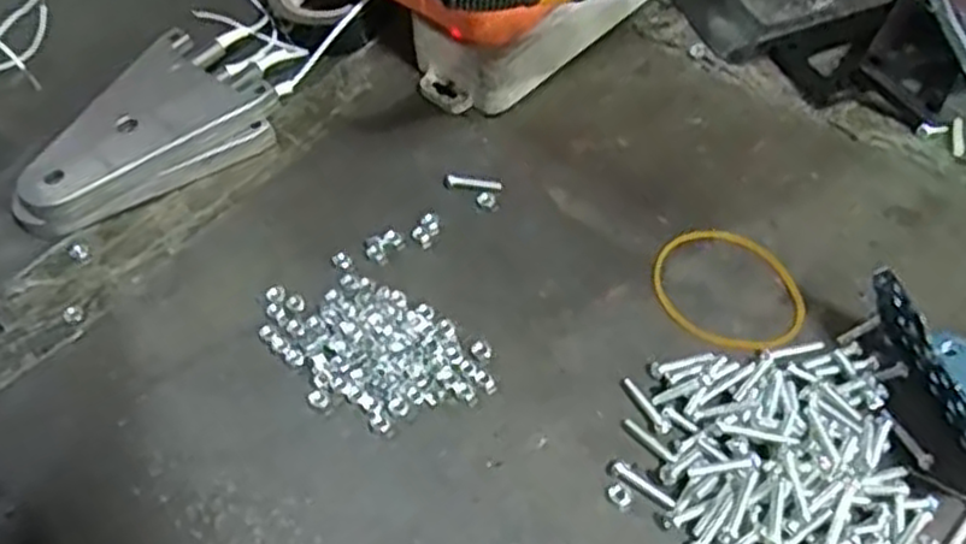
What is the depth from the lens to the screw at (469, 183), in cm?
35.7
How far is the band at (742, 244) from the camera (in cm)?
32.2
